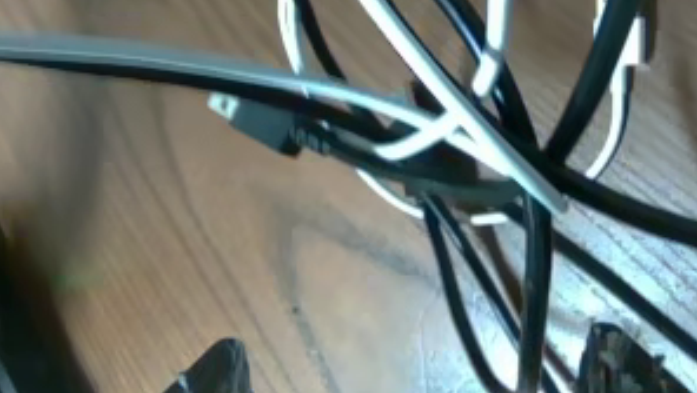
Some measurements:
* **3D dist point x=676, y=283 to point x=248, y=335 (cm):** 18.0
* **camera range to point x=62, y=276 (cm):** 42.9
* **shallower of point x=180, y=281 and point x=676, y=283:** point x=676, y=283
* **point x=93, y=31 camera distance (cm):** 41.0
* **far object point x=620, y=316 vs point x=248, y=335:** point x=248, y=335
